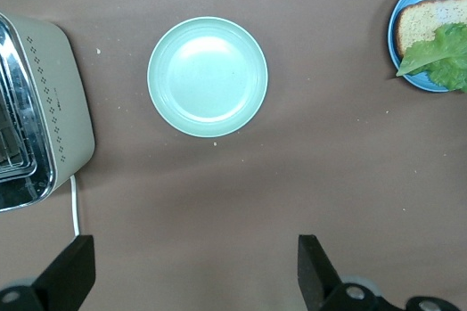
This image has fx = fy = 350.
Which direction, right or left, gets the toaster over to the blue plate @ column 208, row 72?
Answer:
right
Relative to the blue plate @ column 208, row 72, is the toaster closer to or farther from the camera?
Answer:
closer
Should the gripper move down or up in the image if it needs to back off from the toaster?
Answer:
down
